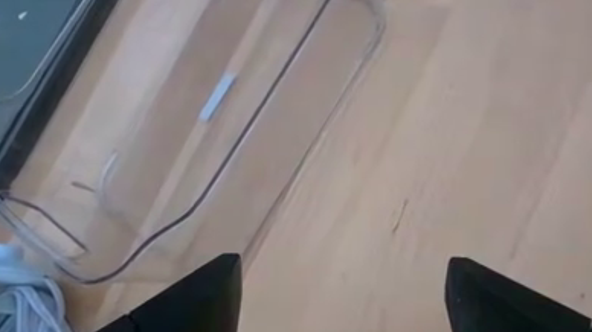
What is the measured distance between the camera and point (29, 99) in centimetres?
42.8

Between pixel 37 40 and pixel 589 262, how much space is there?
2.027 metres

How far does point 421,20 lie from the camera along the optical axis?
1.097ft

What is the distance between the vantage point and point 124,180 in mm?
376

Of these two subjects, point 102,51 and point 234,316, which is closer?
point 234,316

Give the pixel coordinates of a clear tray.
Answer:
(185, 110)

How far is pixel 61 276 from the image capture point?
36.7 cm

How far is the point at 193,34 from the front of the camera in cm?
40.3

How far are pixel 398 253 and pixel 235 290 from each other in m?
0.203

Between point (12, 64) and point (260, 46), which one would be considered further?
point (12, 64)

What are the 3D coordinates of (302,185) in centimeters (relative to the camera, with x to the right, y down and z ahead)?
(0.4, 1.3, 32.3)

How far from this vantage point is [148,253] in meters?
0.347

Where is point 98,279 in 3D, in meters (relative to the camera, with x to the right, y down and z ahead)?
(-0.144, 0.083, 0.354)

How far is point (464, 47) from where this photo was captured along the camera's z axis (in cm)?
31.7

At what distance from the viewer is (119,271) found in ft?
1.150

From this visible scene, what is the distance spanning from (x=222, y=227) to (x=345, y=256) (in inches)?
3.50

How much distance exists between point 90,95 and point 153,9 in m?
0.090

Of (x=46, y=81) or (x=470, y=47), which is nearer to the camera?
(x=470, y=47)
